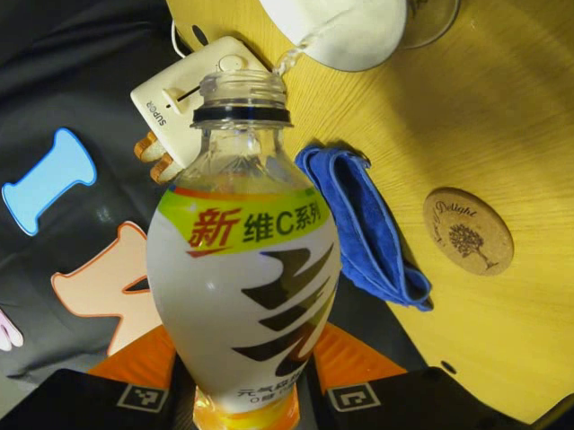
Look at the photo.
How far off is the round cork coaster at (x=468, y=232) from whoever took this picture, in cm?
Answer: 24.4
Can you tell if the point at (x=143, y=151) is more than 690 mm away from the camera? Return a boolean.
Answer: False
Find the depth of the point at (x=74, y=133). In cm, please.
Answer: 54.7
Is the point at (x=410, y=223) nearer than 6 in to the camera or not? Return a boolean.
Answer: False
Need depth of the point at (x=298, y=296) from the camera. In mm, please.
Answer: 79
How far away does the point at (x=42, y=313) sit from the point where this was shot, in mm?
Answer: 570
